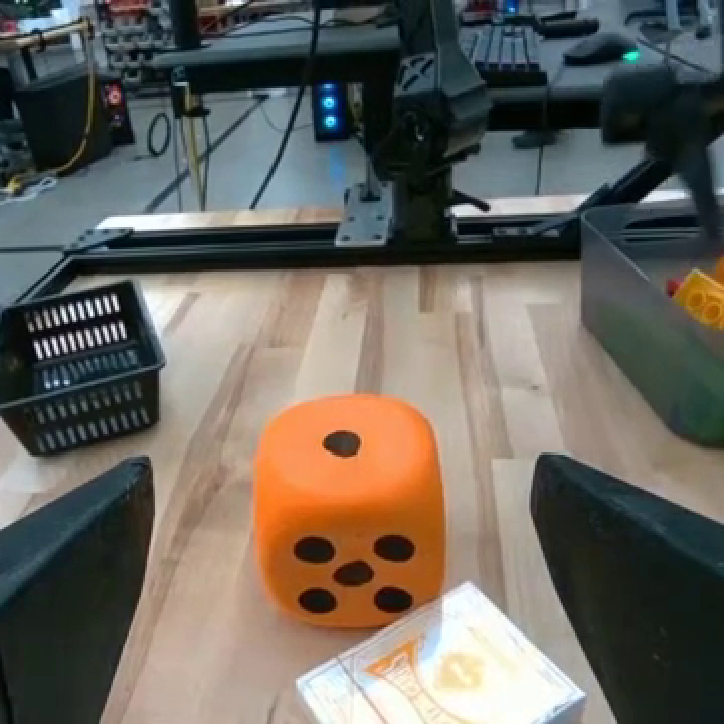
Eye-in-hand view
The picture puts the orange die at (346, 501) at a depth of 26.0 centimeters.
Measured in the wrist cam image, the orange die at (346, 501)'s vertical distance from the end effector's aim line is 8.4 centimeters down.
